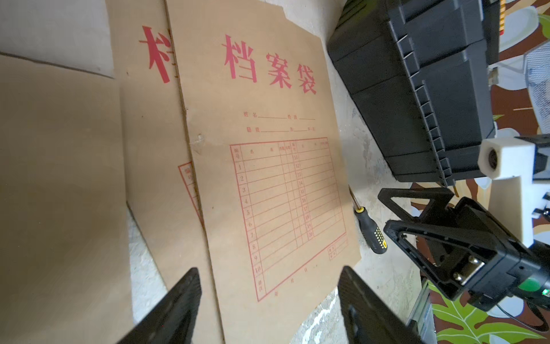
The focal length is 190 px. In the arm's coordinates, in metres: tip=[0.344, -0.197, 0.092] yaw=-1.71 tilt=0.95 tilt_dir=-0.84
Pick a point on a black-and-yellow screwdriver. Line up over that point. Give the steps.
Black-and-yellow screwdriver: pixel (370, 232)
Spot straight below the gripper: (204, 252)
Gap right in the image ~ 0.287 m
Gap up in the image ~ -0.005 m (measured in the arm's xy plane; from this camera angle, the point appears above the landing spot)
Image right, in the arm's axes = (cos(yaw), sin(yaw)) = (cos(-1.71), sin(-1.71)) = (-0.139, -0.990)
Image up, in the arm's axes = (-sin(yaw), cos(yaw)) = (0.990, -0.139)
Move = gap right * image right + gap up * image up = 0.287 * (-0.139, -0.990) + (-0.005) * (0.990, -0.139) = (-0.045, -0.283) m
Goal = tip + move = (0.344, -0.197) + (-0.045, -0.283) = (0.299, -0.480) m
Distance to move = sqrt((-0.045)**2 + (-0.283)**2) = 0.287 m
Already lined up (within 0.02 m)? 0.287 >= 0.02, so no
